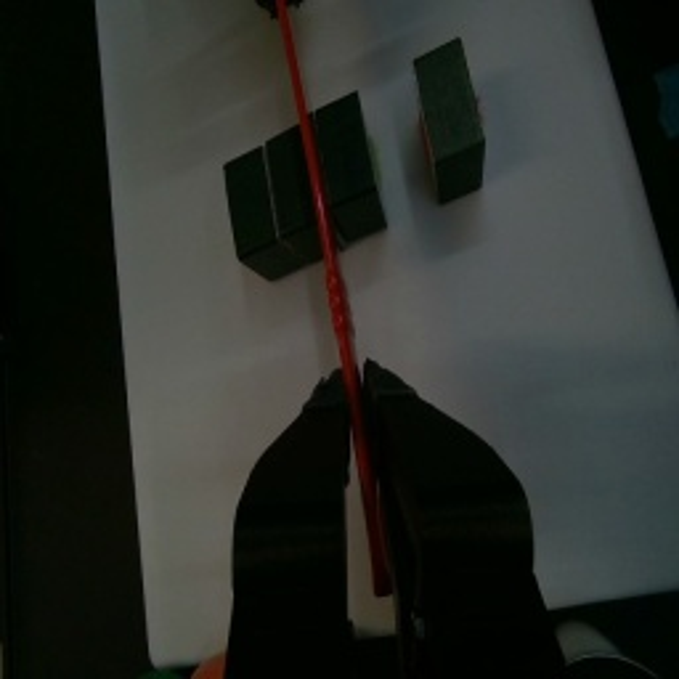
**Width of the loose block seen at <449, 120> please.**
0.022 m

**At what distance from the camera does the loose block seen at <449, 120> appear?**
0.165 m

